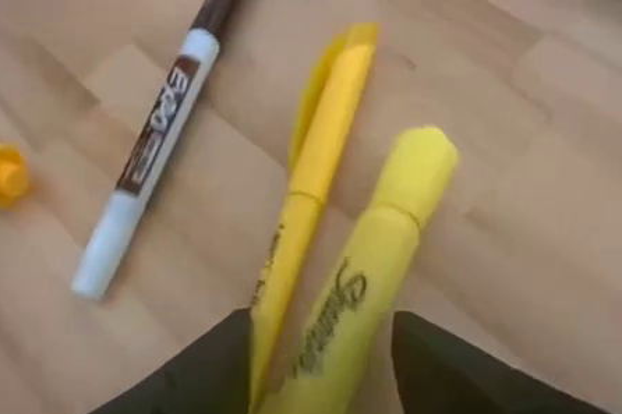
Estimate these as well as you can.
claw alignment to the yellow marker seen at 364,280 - 0.008 m to the right; 0.013 m up.
